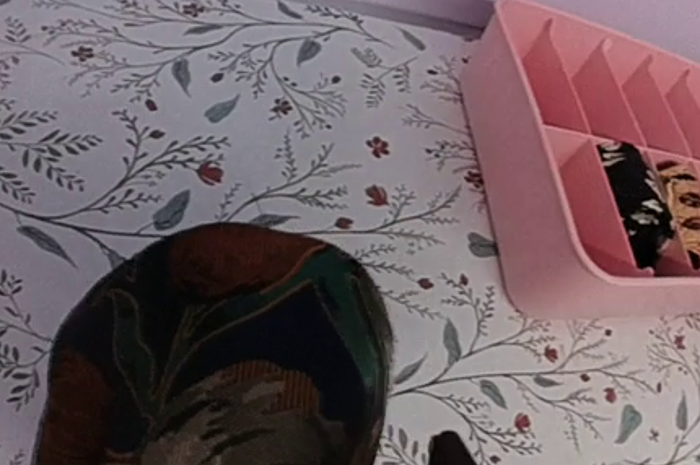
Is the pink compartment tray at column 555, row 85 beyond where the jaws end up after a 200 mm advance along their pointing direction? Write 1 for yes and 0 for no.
1
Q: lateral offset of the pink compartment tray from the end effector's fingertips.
141 mm right
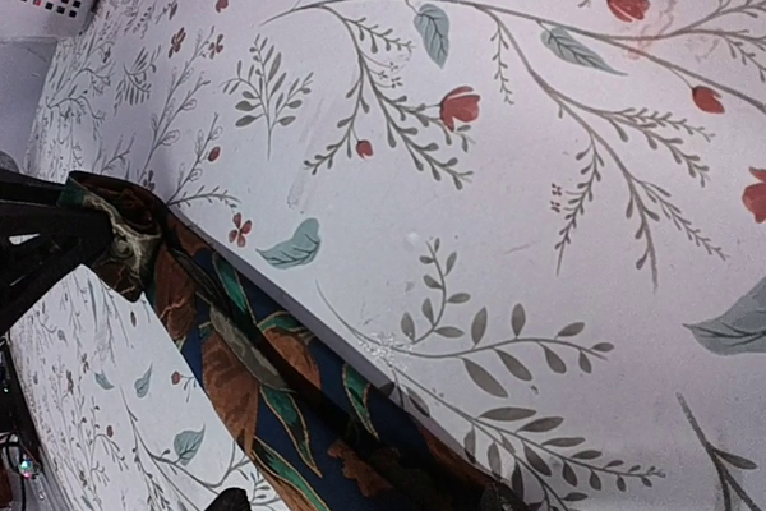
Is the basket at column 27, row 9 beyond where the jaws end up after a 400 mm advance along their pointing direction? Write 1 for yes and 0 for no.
0
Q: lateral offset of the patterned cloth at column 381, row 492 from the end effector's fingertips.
4 mm right
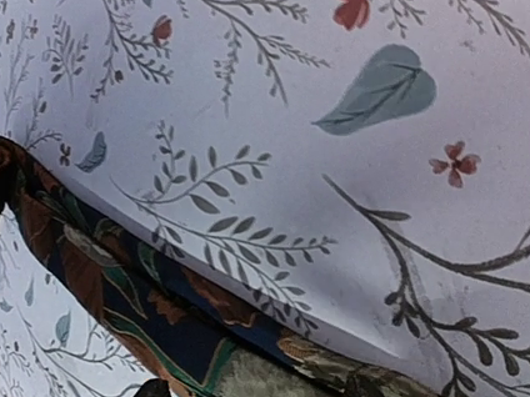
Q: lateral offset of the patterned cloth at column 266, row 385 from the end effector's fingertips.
3 mm right
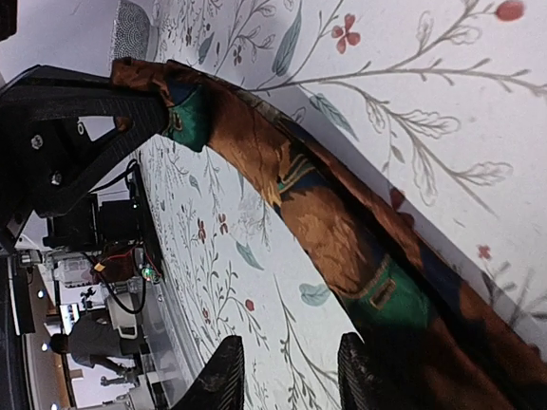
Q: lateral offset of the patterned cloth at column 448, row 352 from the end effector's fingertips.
41 mm right
